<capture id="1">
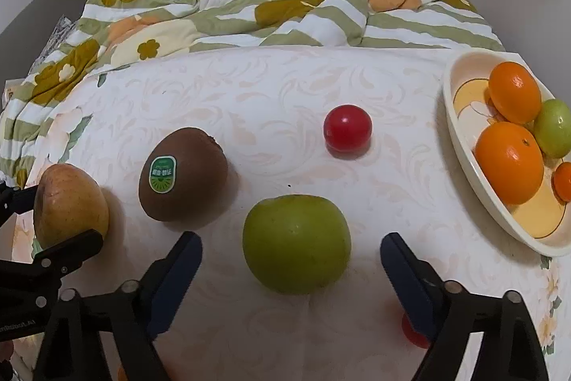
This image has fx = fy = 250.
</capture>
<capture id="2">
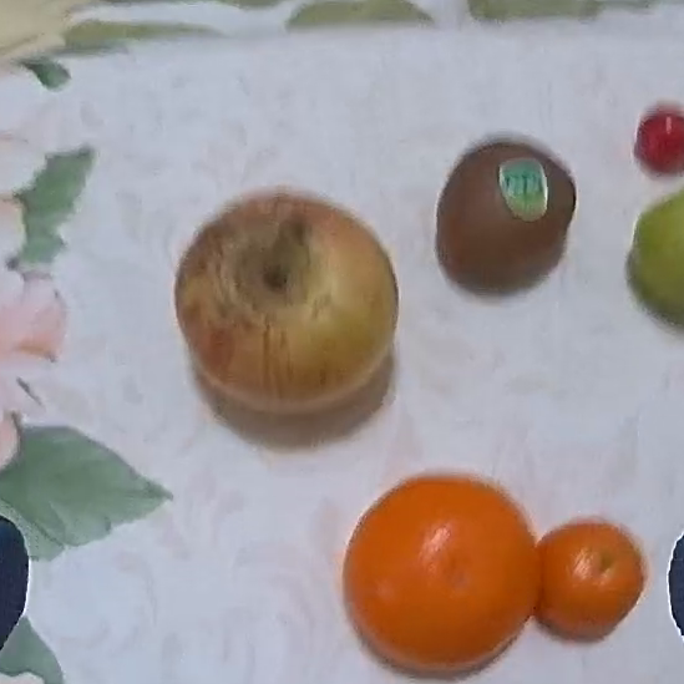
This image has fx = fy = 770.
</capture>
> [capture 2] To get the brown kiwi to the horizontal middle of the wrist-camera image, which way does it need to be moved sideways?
left
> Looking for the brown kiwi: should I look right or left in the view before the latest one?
left
